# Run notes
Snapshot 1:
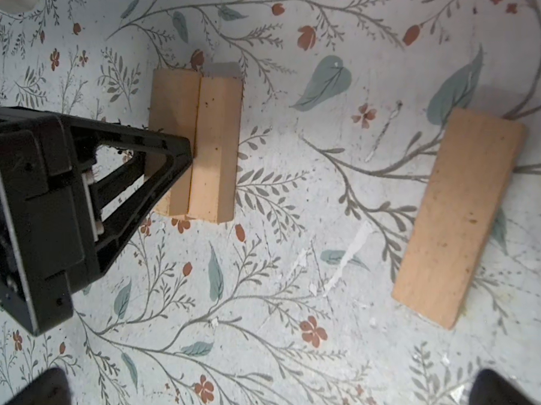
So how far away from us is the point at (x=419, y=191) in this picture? 17.3 cm
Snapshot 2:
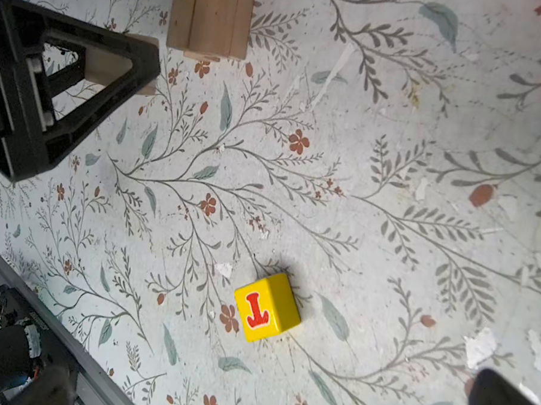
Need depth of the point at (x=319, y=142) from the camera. 22.9 cm
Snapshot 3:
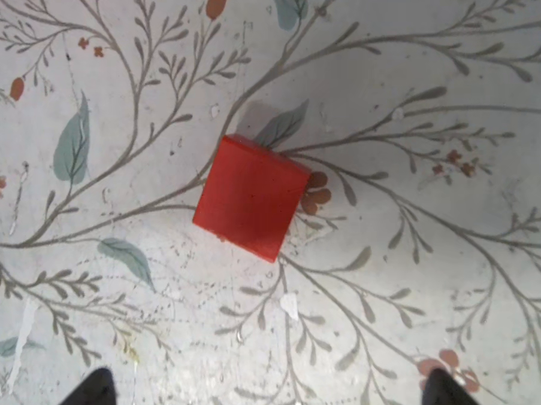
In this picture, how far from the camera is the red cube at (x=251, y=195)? 12.9 cm
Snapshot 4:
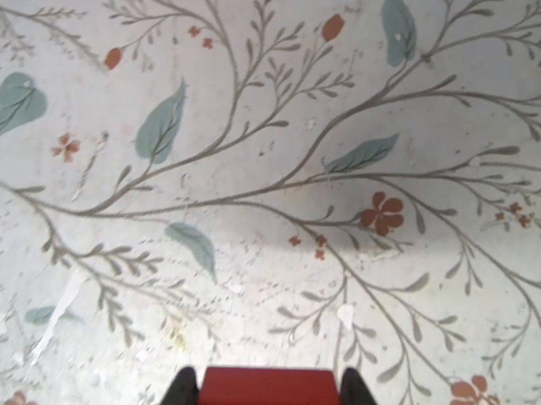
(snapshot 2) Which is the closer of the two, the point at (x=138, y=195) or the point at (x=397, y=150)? The point at (x=397, y=150)
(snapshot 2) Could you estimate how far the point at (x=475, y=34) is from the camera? 17.3 cm
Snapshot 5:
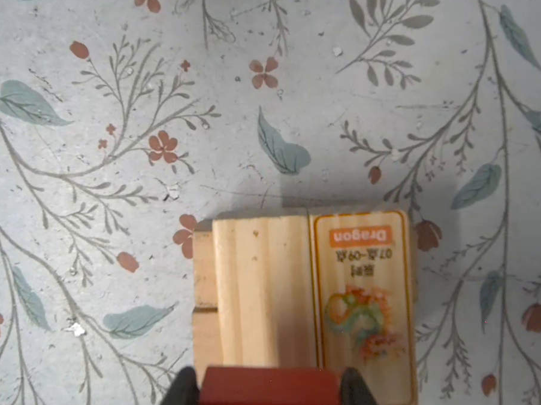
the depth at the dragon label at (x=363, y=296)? 12.2 cm
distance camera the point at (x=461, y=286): 16.4 cm
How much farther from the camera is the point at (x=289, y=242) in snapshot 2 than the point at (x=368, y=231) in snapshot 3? 10.6 cm
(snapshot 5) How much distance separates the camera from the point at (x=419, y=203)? 16.1 cm
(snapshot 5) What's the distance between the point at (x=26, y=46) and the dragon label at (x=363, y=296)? 15.8 cm
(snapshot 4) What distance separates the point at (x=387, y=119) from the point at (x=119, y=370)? 14.1 cm
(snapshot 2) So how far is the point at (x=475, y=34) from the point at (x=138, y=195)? 27.8 cm
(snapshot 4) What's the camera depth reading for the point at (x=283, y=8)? 14.6 cm
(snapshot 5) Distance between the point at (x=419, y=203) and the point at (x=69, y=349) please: 15.6 cm
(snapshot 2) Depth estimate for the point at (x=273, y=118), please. 25.0 cm
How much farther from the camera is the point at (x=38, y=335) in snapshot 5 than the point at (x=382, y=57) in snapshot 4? 3.0 cm
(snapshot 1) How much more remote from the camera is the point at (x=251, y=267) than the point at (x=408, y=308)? 6.2 cm
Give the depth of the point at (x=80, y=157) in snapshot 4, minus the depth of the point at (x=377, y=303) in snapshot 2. -5.3 cm
